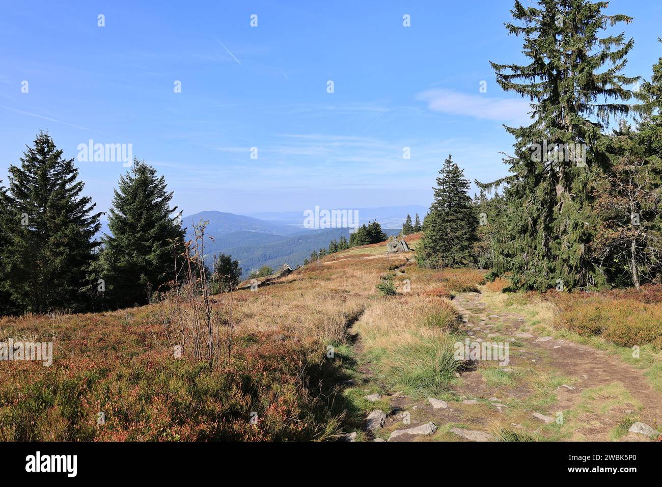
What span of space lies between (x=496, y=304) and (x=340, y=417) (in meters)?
11.6

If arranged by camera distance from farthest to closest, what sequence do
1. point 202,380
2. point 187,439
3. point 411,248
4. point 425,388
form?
point 411,248 > point 425,388 > point 202,380 > point 187,439

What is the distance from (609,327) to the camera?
7859 millimetres

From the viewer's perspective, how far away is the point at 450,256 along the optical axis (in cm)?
2823

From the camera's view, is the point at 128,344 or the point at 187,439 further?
the point at 128,344

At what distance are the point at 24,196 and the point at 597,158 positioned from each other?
3520 centimetres

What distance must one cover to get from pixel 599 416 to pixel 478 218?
39022 mm

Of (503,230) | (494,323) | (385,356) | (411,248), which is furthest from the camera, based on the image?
(411,248)

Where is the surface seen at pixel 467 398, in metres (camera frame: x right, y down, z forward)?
(2.58, 2.92, 5.74)

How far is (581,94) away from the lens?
39.1 feet

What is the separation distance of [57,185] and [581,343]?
3297cm

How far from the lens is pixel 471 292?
17.8m

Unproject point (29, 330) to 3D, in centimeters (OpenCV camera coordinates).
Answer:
(-1037, 298, 1044)

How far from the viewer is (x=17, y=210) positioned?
22.3 m

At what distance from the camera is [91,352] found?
7449 millimetres

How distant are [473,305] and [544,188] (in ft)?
19.3

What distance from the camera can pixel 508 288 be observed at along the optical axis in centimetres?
1533

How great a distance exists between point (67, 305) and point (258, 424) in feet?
77.6

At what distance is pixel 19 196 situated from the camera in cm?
2286

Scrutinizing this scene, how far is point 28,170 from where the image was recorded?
23.2m

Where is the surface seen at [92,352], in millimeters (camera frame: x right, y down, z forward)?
(-5912, 2712, 7539)

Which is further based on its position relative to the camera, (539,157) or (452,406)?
(539,157)

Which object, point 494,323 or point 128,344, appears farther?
point 494,323
